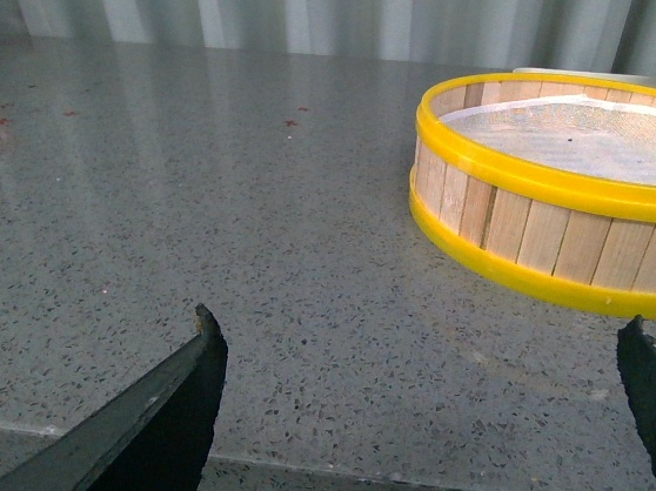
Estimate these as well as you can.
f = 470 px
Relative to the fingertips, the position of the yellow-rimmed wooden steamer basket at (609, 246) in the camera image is higher.
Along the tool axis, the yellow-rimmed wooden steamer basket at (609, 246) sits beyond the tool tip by 10.3 cm.
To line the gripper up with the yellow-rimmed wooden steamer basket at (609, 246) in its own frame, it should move 9.6 cm to the right and 3.6 cm down.
